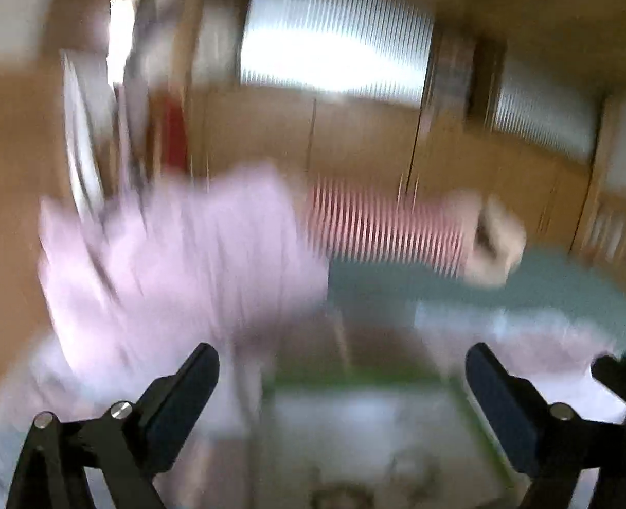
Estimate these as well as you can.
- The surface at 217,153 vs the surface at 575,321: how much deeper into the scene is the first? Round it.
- 16 inches.
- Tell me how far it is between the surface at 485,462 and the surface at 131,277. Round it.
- 24 inches.
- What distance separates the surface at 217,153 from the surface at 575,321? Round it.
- 50 inches.
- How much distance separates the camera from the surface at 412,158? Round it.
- 43 inches.
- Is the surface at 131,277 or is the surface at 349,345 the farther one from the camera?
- The surface at 349,345.
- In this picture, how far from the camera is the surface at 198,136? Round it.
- 40 inches.
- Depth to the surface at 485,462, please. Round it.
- 12 inches.
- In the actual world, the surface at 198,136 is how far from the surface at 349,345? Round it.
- 35 inches.
